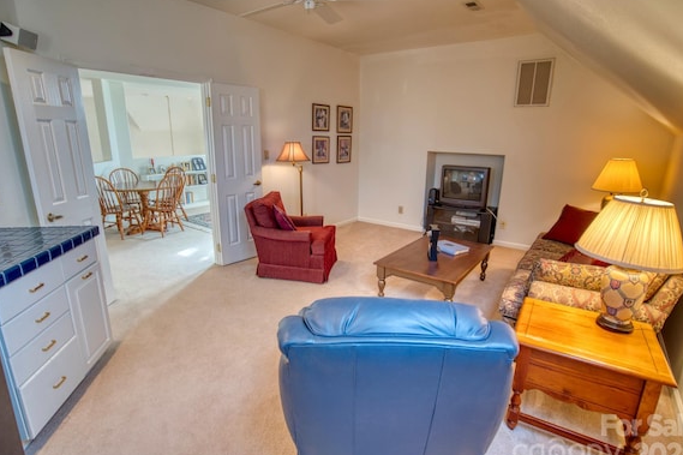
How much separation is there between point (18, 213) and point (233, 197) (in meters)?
1.93

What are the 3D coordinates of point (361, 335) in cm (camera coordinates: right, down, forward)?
(6, 30, 95)

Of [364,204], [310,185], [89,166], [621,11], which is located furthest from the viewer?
[364,204]

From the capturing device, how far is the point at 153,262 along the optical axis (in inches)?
167

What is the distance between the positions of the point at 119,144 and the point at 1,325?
597cm

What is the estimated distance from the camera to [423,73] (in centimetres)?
517

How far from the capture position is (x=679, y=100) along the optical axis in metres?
1.87

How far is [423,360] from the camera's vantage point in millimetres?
961

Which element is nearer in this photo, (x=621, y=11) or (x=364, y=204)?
(x=621, y=11)

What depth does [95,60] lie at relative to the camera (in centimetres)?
284

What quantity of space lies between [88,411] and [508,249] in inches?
190

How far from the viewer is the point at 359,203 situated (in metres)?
6.28

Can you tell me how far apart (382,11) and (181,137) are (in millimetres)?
5756

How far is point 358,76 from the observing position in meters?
5.72

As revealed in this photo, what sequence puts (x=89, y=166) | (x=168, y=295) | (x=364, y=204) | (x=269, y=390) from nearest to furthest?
(x=269, y=390), (x=89, y=166), (x=168, y=295), (x=364, y=204)

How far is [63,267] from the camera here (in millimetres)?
1952

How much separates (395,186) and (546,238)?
2.52m

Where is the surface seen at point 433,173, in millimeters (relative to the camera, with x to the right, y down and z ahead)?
(1502, -876, 5626)

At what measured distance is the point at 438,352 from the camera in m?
0.95

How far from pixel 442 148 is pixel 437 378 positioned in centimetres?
471

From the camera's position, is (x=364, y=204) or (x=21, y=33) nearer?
(x=21, y=33)

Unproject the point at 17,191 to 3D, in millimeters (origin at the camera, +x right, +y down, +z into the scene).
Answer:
(-2267, -252, 2424)

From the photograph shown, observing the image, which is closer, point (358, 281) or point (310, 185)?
point (358, 281)
